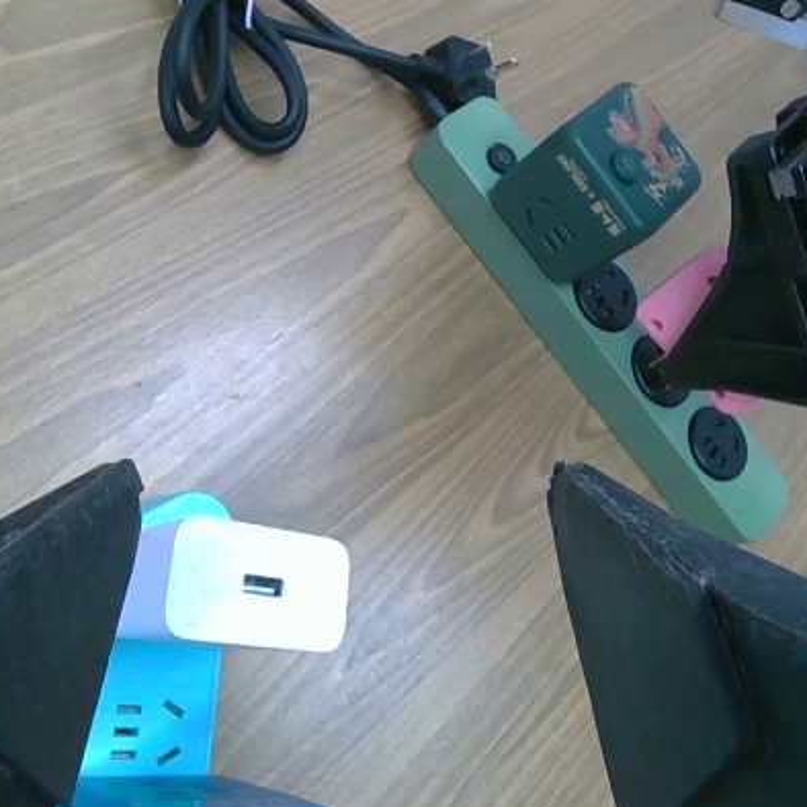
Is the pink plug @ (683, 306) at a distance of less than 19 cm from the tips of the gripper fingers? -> no
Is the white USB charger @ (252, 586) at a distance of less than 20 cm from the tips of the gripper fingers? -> yes
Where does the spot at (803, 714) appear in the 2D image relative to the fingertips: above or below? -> below
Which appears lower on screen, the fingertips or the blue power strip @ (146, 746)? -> the blue power strip @ (146, 746)
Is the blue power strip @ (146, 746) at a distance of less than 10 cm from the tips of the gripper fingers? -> no
